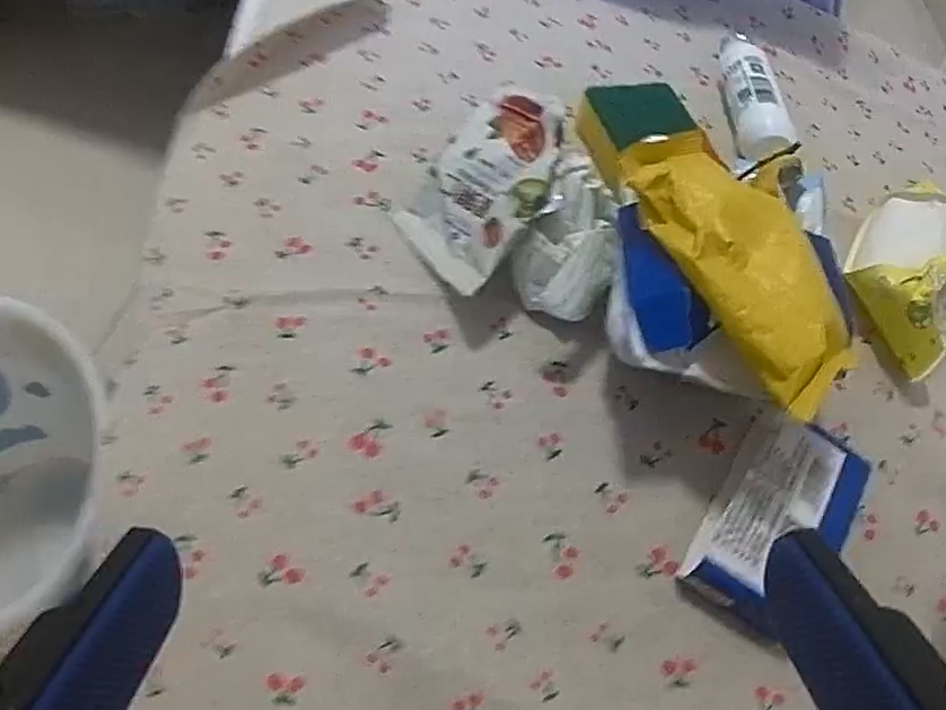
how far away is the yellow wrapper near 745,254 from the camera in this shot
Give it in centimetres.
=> 24
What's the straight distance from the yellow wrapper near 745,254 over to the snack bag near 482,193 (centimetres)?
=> 13
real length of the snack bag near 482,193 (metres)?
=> 0.10
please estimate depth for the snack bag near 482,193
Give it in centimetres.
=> 31
